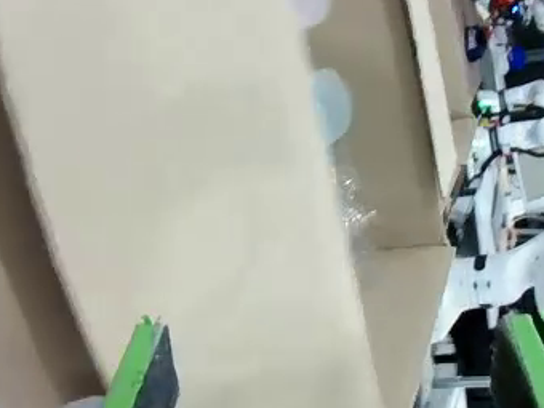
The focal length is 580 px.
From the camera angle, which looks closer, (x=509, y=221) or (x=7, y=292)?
(x=7, y=292)

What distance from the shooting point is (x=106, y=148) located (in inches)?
8.08

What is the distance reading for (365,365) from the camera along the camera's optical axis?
0.960 ft

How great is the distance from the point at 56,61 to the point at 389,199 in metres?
0.375

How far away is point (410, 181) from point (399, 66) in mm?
107

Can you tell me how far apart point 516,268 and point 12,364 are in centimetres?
110.4

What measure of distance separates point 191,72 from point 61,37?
0.177ft

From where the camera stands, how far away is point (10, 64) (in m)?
0.180

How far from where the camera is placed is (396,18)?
50.0 cm

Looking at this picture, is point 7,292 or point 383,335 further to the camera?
point 383,335

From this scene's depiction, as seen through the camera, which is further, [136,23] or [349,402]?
[349,402]

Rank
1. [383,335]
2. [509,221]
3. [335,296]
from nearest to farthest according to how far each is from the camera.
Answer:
[335,296] → [383,335] → [509,221]

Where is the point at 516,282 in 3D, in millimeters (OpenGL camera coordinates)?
(506, -168, -1131)

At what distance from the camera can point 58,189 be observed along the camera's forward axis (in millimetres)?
195

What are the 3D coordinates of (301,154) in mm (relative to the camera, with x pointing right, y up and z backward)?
(13, 22, -257)

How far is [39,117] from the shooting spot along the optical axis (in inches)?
7.42

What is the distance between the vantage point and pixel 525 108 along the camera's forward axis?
290.2 centimetres

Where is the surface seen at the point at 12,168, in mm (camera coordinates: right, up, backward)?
(-109, 14, -226)

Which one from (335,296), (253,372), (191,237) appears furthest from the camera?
(335,296)

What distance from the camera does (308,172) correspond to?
26.1 centimetres

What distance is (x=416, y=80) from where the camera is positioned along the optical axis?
1.704 ft

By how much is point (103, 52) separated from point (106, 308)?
0.094m

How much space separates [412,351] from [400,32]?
0.287 metres
